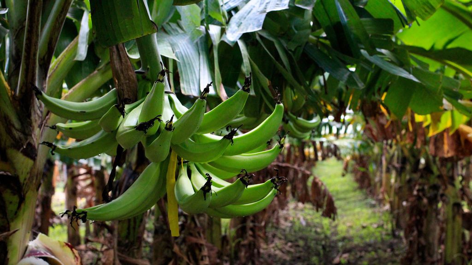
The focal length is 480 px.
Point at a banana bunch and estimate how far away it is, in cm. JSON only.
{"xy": [178, 139], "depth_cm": 111.9}
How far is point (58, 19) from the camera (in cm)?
147.3
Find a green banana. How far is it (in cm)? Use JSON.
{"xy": [125, 199], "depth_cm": 115.0}
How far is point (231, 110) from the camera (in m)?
1.147
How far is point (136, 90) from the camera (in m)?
1.237
